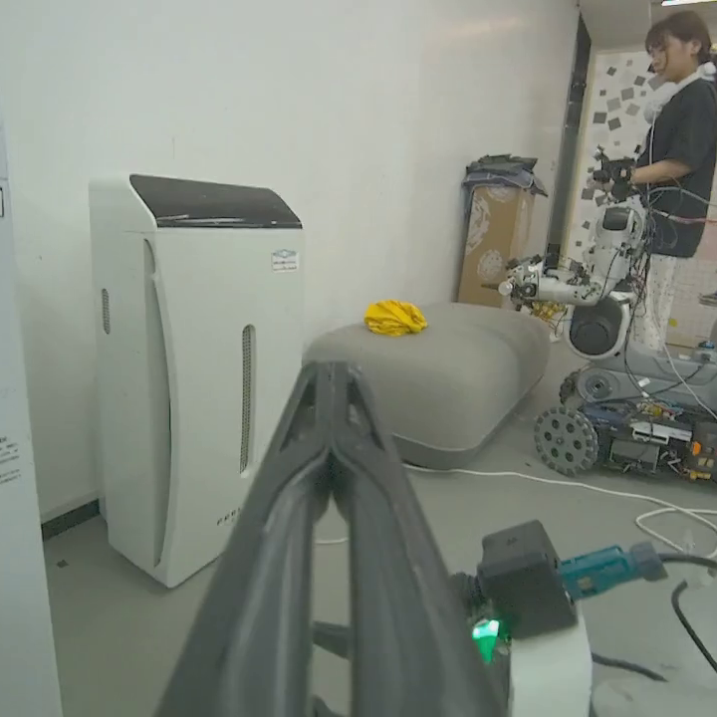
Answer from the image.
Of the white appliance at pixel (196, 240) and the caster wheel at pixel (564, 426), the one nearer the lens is the white appliance.
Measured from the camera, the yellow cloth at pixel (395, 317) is one hundred fifty-seven centimetres away.
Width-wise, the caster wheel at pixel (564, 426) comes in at eighteen centimetres.
